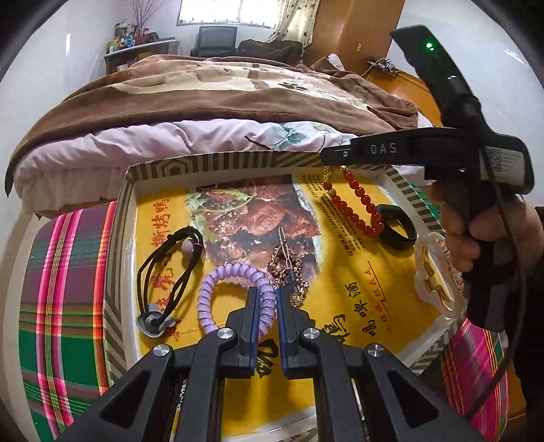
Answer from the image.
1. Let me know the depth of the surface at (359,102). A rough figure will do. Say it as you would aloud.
Ninety-two centimetres.
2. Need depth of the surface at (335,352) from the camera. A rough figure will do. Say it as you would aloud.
Six centimetres.
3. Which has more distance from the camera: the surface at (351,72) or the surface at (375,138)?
The surface at (351,72).
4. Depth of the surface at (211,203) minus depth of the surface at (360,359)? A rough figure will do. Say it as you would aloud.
Twelve centimetres.
